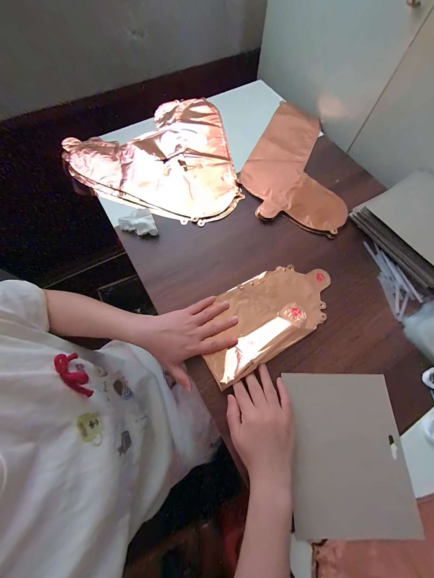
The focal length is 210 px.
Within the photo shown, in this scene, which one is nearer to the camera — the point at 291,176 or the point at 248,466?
the point at 248,466

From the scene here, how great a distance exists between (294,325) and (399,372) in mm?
185

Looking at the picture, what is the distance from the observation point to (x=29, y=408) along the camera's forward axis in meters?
0.210

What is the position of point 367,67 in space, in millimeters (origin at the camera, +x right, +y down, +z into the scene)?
(359, -531, 509)

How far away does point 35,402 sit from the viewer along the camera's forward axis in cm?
21.7

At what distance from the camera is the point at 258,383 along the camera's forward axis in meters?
0.319

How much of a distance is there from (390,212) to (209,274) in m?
0.367

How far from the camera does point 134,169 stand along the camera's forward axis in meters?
0.484

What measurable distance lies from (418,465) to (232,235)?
0.462 m

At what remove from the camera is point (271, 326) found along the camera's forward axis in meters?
0.357

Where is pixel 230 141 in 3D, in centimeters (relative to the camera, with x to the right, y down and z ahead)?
(4.9, -53.7, 77.2)

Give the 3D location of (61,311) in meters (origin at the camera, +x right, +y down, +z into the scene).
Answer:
(-0.254, 0.036, 0.346)

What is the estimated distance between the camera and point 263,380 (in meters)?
0.321

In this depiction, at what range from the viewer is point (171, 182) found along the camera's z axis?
1.553ft

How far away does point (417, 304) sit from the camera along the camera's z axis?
379mm

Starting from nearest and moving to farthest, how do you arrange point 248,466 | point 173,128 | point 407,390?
point 248,466, point 407,390, point 173,128

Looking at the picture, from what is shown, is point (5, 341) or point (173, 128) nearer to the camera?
point (5, 341)

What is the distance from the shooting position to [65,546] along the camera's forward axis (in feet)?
0.581

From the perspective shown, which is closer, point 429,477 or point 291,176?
point 429,477

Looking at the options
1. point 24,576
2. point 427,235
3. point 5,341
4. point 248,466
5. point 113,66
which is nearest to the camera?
point 24,576

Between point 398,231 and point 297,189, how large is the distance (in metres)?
0.214

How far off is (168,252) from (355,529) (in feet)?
1.639

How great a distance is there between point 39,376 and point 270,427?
11.00 inches
